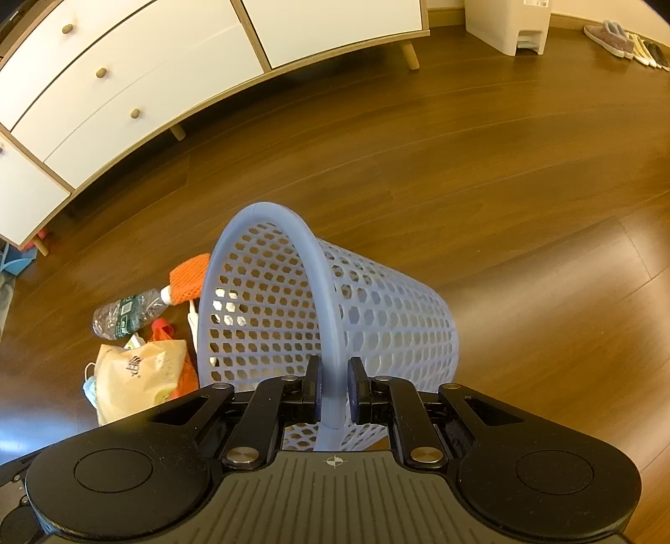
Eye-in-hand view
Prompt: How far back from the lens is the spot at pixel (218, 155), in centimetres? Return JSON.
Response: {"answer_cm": 66.2}

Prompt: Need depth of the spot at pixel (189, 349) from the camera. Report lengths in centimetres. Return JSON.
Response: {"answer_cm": 48.9}

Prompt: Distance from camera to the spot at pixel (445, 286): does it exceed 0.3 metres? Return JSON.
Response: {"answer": true}

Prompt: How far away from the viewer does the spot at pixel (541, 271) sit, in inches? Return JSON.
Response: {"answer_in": 16.2}

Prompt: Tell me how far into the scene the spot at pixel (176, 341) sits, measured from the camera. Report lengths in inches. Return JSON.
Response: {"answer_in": 18.0}

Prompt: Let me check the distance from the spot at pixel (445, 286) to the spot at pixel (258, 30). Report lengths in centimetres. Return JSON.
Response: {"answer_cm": 60.6}

